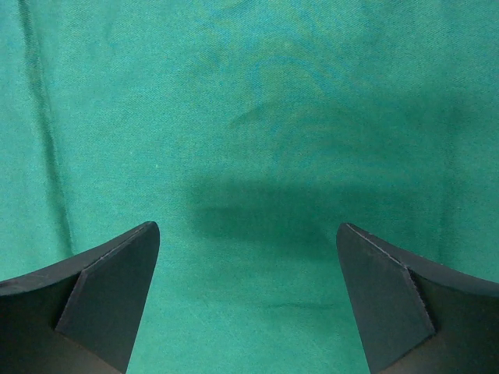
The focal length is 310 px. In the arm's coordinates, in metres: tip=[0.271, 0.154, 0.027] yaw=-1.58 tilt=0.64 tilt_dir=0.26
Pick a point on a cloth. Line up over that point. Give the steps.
Cloth: pixel (248, 125)
Spot straight below the gripper: (251, 208)
Error right in the picture ≈ -0.001 m
Error up in the picture ≈ 0.046 m
Picture right, in the arm's axes = (cos(yaw), sin(yaw)) = (cos(-1.58), sin(-1.58)) = (-0.009, -1.000)
Picture up, in the arm's axes = (-sin(yaw), cos(yaw)) = (1.000, -0.009)
Move = error right · picture right + error up · picture up = -0.001 · (-0.009, -1.000) + 0.046 · (1.000, -0.009) = (0.046, 0.001) m
Target = tip + move = (0.271, 0.154) + (0.046, 0.001) = (0.317, 0.155) m
Distance to move = √(0.046² + 0.001²) = 0.046 m
Lined up before the move (within 0.02 m)? 0.046 ≥ 0.02, so no
